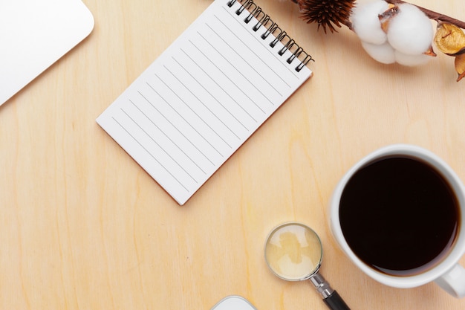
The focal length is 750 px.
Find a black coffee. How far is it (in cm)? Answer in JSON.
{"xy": [399, 216], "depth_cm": 45.6}
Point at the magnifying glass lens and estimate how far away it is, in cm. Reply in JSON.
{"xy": [293, 252], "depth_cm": 48.6}
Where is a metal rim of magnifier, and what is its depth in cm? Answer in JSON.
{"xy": [305, 227], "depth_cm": 48.4}
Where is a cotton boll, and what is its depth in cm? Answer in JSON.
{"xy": [410, 30], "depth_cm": 46.0}
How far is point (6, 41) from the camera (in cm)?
48.7
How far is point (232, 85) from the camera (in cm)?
48.9
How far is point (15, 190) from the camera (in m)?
0.490
